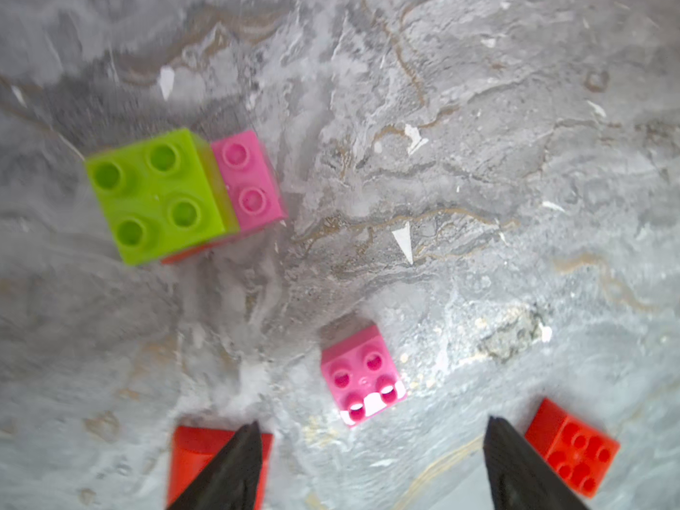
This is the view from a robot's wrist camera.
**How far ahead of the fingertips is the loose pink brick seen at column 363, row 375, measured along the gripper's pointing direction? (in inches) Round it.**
2 inches

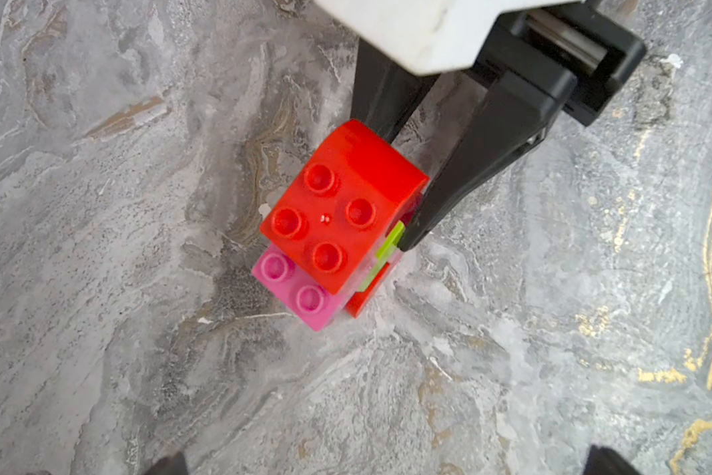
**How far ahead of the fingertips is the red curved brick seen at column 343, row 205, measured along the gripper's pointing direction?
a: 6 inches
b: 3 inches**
b: 3 inches

